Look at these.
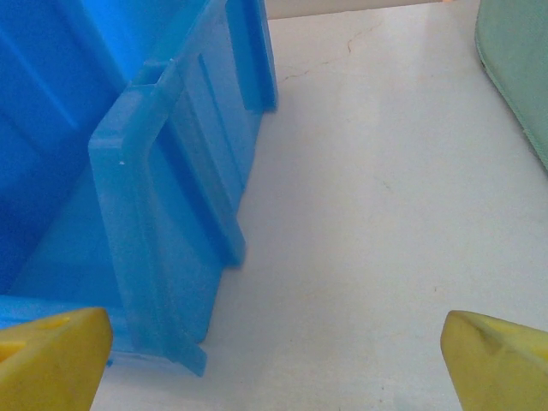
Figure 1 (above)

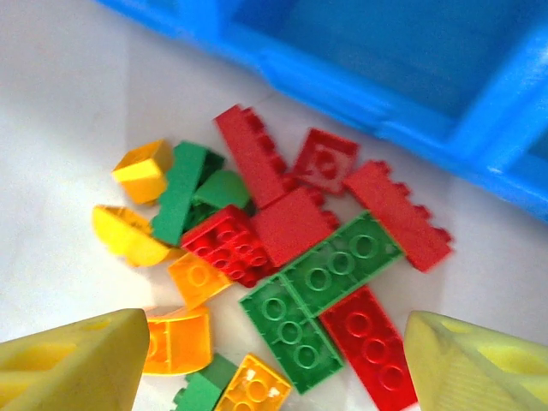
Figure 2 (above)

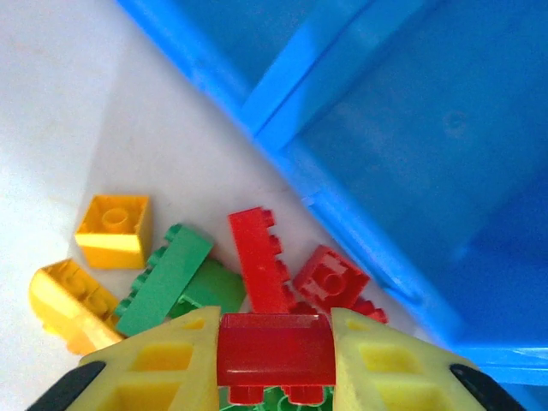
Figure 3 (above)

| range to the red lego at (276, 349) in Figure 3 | 7.6 cm. |
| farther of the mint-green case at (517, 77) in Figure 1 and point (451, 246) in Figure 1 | The mint-green case at (517, 77) in Figure 1. |
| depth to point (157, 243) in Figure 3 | 20.4 cm. |
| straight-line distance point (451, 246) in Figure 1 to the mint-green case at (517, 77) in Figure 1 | 12.6 cm. |
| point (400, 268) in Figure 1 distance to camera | 16.8 cm. |
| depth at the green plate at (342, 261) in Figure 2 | 19.3 cm. |
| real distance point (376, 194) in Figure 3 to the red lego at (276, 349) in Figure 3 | 15.8 cm. |
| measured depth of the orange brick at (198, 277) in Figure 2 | 21.2 cm. |
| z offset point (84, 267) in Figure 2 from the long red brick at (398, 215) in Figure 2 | 8.3 cm. |
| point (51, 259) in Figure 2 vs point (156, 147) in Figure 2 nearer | Point (156, 147) in Figure 2. |
